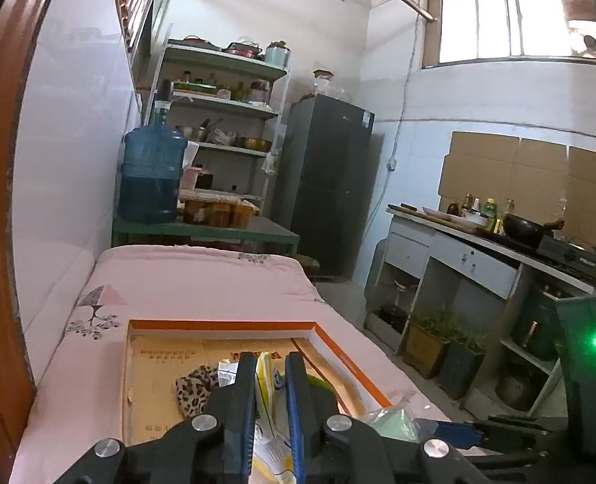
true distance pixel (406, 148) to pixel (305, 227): 1.05 meters
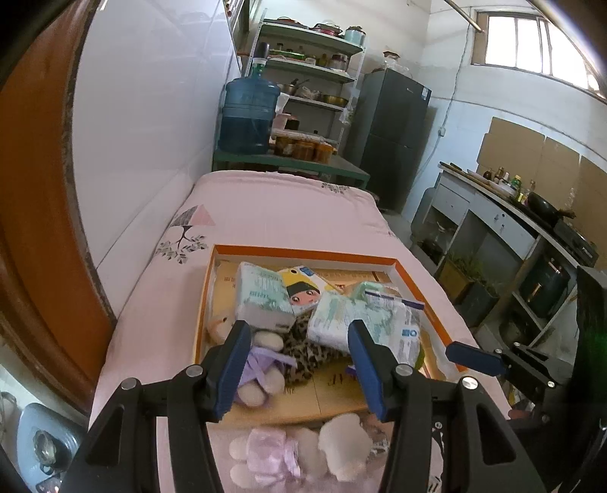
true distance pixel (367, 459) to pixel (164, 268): 0.32 meters
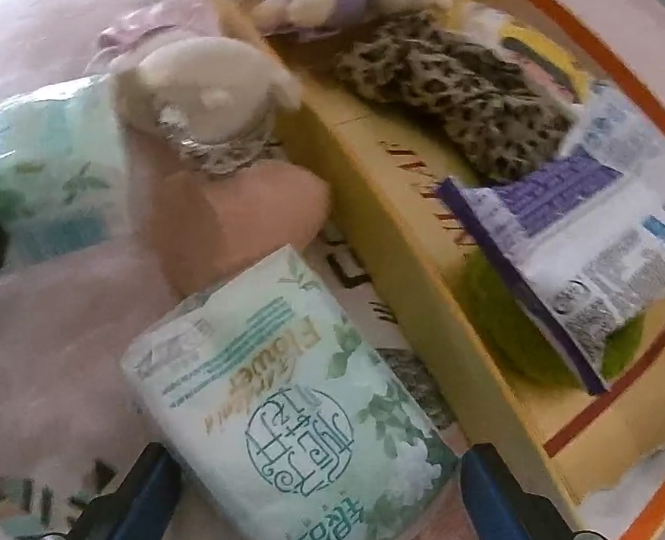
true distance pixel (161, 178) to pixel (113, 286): 0.04 meters
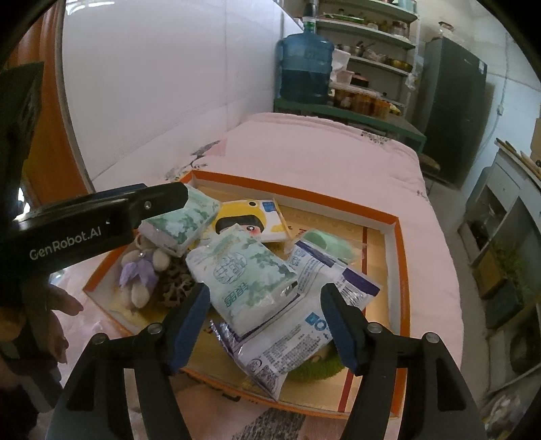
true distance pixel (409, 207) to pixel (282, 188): 0.23 meters
